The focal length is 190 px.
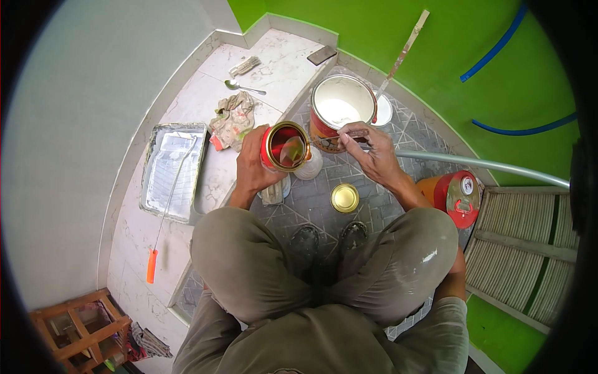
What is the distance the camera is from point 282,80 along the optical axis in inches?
24.46

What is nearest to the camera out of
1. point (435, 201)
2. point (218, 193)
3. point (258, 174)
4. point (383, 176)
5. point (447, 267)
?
point (447, 267)

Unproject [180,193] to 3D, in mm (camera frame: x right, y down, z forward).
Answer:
(-388, 23, 586)

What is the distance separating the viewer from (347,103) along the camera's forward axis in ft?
1.894

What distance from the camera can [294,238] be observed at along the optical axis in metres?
0.611

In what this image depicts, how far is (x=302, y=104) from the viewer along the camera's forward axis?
26.05 inches

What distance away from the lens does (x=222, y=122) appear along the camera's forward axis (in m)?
0.588

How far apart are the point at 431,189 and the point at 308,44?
72.6 centimetres

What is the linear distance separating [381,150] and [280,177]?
0.239 meters

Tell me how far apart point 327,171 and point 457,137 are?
2.044 feet

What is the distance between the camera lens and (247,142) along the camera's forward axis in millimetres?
399

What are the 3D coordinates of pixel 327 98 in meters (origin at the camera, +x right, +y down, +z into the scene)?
(0.119, -0.299, 0.591)

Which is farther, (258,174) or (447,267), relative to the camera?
(258,174)

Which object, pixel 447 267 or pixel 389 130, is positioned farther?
pixel 389 130

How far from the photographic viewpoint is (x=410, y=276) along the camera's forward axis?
19.9cm

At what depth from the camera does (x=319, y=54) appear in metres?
0.605

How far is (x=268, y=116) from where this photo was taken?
2.014 feet

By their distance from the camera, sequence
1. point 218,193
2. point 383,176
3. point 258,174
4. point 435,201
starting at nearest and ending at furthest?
1. point 383,176
2. point 258,174
3. point 435,201
4. point 218,193

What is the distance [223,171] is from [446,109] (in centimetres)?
86.5

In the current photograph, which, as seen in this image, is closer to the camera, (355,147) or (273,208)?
(355,147)

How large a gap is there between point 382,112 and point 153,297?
1322mm

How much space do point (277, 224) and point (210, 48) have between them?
2.661 ft

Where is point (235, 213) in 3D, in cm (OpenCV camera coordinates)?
(-7.5, 3.4, 24.4)
